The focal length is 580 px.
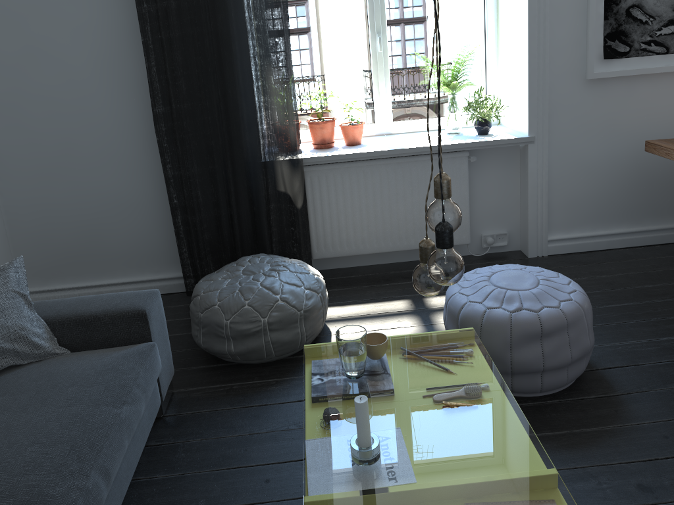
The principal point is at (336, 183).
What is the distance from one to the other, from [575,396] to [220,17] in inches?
96.4

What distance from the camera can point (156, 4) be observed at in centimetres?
303

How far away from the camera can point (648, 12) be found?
130 inches

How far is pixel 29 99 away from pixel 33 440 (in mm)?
2173

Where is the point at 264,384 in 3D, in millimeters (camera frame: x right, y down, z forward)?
(-315, 872, 2512)

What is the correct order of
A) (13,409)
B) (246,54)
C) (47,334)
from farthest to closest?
(246,54), (47,334), (13,409)

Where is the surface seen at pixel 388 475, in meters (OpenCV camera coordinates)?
(0.89, 5.09, 10.08)

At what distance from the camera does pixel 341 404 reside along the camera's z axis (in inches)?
429

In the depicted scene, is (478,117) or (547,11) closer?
(547,11)

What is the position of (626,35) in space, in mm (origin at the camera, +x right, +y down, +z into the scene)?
(1665, -855, 3337)

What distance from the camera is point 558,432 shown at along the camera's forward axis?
2079 mm

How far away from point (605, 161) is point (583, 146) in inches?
6.8

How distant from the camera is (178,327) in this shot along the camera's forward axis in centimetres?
310

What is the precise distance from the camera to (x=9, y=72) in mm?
3202

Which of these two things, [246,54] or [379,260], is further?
[379,260]

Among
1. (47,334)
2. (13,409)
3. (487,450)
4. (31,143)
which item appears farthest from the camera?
(487,450)

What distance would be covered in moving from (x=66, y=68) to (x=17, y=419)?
206 cm

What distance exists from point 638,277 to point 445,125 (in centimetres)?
141

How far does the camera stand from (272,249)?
11.1 feet

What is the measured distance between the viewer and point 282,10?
3053 millimetres

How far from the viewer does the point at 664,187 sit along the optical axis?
3.58 meters

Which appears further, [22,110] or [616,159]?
[616,159]

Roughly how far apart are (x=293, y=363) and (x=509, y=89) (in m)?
2.17
